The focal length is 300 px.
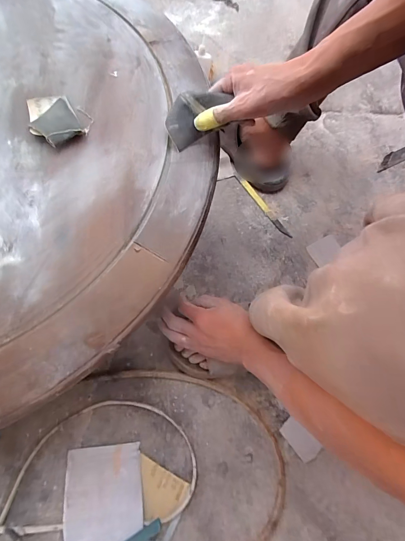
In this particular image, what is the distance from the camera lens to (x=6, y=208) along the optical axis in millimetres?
339

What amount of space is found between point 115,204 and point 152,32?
0.320 metres

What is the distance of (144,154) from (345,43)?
0.251 m

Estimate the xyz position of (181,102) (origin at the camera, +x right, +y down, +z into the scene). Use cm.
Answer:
(-2.7, -21.7, 36.2)

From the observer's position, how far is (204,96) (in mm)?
360

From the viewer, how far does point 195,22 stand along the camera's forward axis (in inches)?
31.05

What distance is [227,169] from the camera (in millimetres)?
662

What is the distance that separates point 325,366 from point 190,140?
317mm

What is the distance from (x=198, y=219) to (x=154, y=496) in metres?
0.422

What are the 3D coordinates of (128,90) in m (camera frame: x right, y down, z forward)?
(-0.109, -0.263, 0.403)

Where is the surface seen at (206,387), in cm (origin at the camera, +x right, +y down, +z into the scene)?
(0.4, 19.3, 54.3)

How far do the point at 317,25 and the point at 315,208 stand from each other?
1.106ft

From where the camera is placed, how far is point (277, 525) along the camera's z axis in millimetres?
510

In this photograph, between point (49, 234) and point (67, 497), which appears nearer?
point (49, 234)

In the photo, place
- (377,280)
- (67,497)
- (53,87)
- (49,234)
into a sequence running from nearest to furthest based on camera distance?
(377,280) → (49,234) → (53,87) → (67,497)

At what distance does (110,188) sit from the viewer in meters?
0.364

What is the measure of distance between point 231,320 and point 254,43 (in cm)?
75.7

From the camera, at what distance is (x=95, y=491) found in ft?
1.576

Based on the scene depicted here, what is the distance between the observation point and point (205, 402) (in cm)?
54.2

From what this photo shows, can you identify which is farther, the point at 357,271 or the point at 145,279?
the point at 145,279

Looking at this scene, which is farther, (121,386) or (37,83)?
(121,386)

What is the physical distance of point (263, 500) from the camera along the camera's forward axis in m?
0.519

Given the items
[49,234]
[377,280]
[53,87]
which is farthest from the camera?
[53,87]
